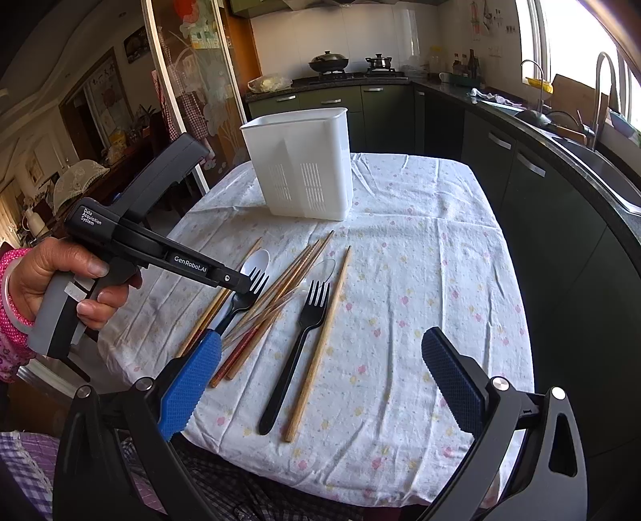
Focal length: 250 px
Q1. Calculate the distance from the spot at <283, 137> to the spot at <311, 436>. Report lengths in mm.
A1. 328 millimeters.

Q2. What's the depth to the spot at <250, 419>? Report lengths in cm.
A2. 18.7 centimeters.

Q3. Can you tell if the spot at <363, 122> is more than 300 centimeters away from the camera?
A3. No.

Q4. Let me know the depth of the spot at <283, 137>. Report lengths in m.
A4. 0.282 meters.

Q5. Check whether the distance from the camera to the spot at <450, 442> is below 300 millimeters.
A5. Yes.

